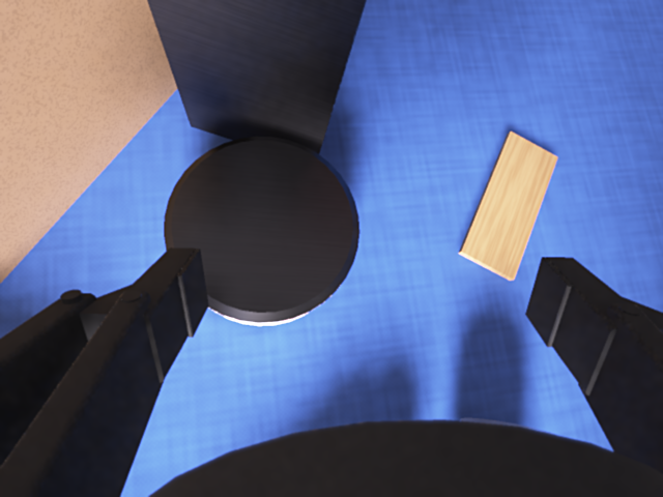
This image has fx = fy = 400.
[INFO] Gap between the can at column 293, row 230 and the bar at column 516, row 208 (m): 0.06
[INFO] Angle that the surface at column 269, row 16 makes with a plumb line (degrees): 0
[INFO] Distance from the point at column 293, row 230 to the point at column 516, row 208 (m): 0.13
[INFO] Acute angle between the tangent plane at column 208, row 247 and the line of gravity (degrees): 90
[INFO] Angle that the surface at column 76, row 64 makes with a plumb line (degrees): 0
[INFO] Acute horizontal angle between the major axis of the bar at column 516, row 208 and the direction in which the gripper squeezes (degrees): 65
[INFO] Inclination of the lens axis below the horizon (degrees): 74
